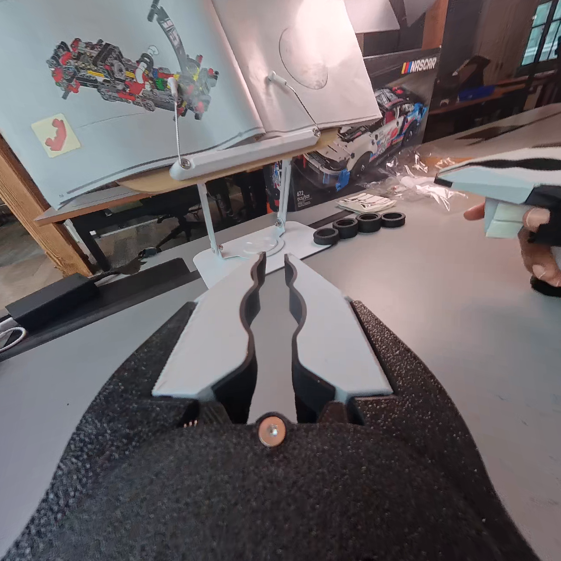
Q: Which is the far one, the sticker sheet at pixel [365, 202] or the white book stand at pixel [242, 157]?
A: The sticker sheet.
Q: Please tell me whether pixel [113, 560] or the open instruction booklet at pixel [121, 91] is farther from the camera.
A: The open instruction booklet at pixel [121, 91].
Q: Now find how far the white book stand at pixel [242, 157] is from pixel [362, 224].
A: 22.9 centimetres.
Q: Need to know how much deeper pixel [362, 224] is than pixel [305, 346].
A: 33.0 centimetres.
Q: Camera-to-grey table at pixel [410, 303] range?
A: 25.4 centimetres.
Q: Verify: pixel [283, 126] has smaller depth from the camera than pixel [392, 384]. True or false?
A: False.
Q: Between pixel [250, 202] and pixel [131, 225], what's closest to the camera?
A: Pixel [250, 202].
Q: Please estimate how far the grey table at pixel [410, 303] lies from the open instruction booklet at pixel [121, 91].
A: 36.8 centimetres.
